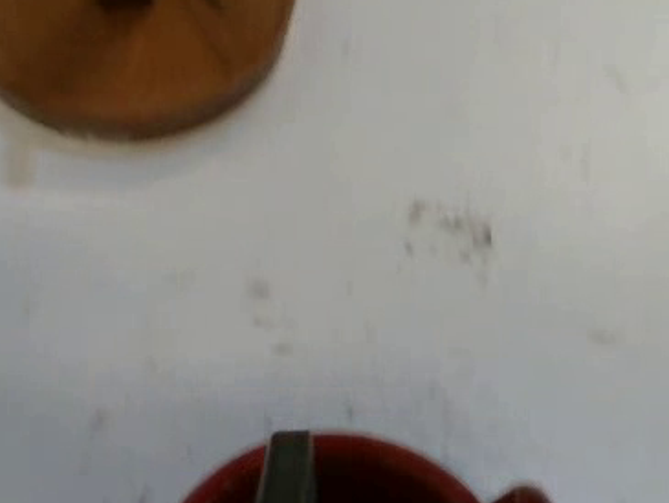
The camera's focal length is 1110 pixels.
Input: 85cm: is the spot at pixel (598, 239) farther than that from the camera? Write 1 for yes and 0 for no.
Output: 0
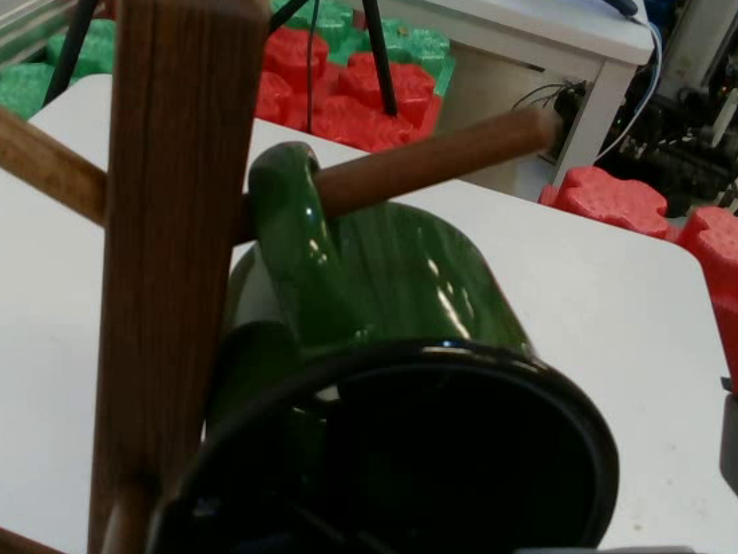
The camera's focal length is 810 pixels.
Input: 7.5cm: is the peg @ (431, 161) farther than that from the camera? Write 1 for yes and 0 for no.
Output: 1
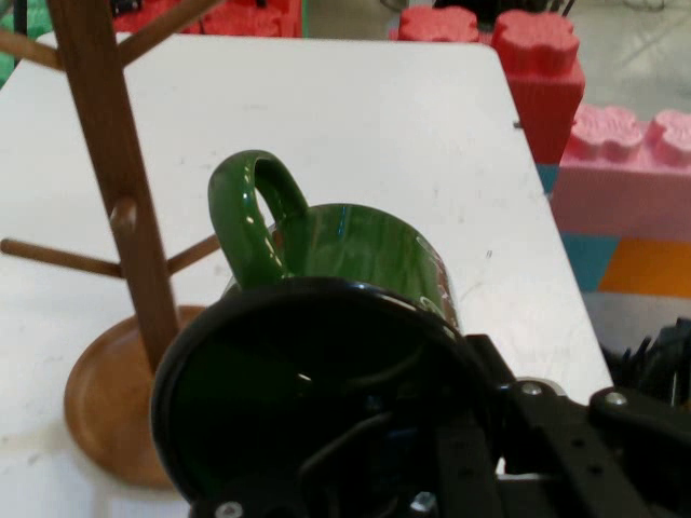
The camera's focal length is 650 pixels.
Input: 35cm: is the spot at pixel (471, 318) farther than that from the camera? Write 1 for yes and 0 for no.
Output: 1
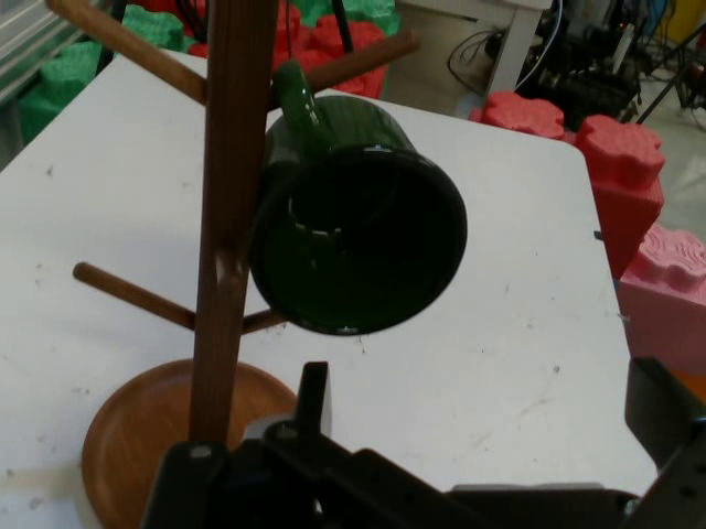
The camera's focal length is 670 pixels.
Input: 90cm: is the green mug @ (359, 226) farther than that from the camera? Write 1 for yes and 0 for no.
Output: 0
